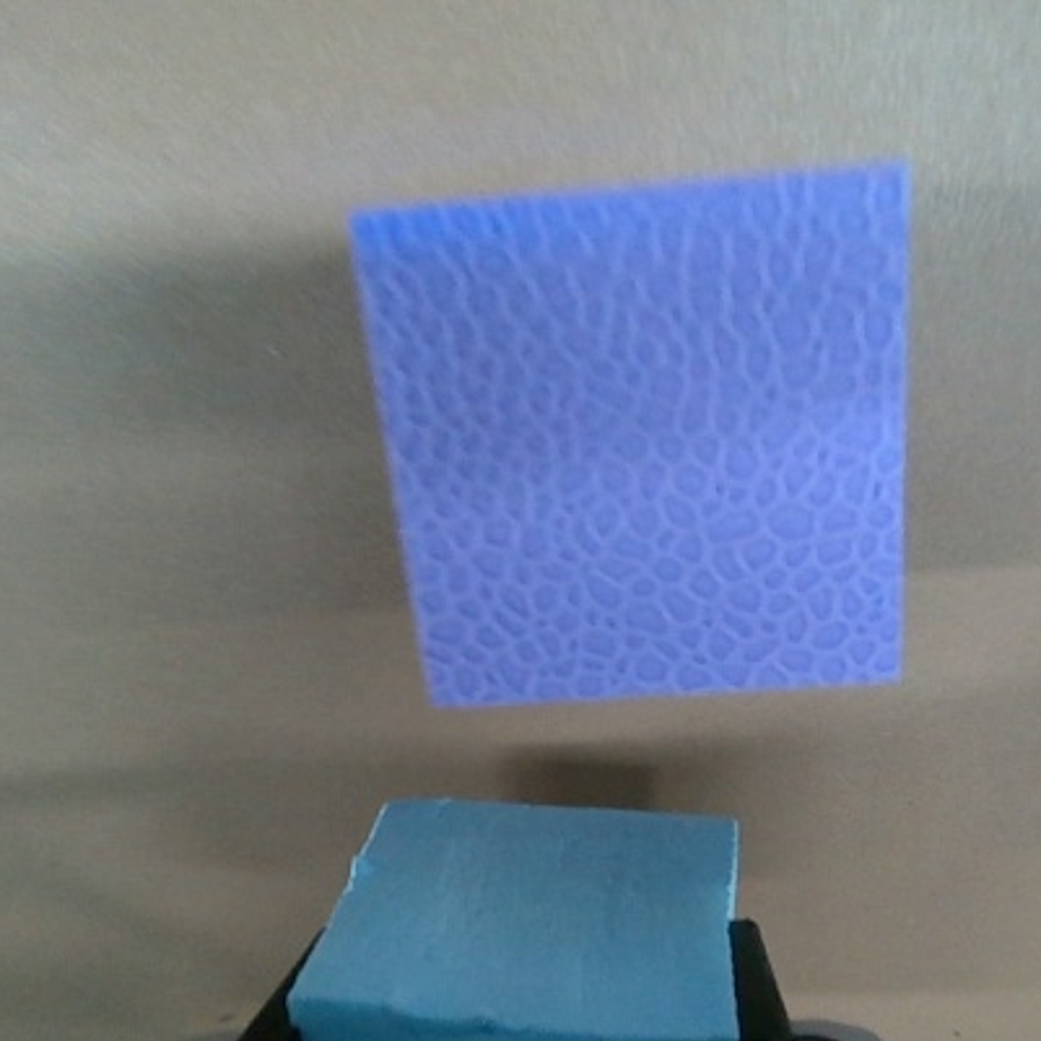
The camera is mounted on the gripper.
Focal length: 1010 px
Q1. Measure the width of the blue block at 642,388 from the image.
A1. approx. 6.0 cm

